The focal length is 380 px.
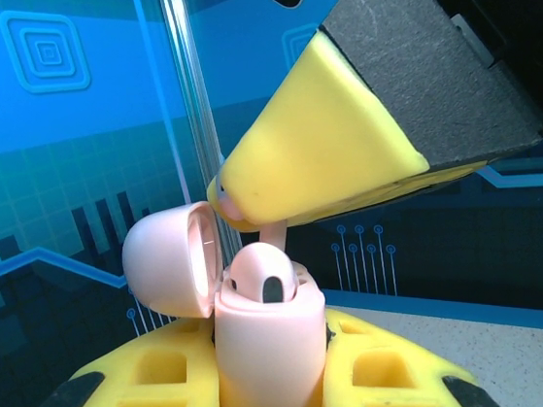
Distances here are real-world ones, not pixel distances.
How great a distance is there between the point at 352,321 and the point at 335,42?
0.183 ft

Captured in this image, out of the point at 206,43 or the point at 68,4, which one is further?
the point at 206,43

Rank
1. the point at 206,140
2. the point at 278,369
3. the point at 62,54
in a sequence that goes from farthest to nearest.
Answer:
the point at 206,140, the point at 62,54, the point at 278,369

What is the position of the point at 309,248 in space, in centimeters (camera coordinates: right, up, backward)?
(7.9, -9.3, -79.8)

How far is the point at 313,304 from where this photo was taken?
0.062 metres

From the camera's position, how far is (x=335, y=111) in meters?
0.072

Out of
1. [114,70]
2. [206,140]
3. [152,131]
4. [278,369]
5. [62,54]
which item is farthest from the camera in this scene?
[206,140]

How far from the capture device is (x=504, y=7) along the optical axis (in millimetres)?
94

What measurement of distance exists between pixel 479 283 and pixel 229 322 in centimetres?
69.3

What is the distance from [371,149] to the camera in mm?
72

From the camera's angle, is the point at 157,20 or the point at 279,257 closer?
the point at 279,257

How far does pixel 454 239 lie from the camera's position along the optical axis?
64.1 centimetres

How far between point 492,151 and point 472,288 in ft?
2.182

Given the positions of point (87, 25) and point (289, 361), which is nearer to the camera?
point (289, 361)

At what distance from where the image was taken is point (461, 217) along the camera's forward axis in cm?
62.3

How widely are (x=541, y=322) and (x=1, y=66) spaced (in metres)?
0.868

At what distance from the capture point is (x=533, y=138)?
3.20 inches

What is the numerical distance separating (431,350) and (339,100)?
586mm

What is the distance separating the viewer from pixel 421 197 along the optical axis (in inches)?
25.43

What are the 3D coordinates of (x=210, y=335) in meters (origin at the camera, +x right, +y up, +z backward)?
(-0.012, -0.025, -0.073)

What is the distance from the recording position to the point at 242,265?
0.219ft

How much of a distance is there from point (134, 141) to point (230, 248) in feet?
1.066

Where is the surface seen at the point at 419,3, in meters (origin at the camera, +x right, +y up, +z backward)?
(0.032, 0.043, -0.081)
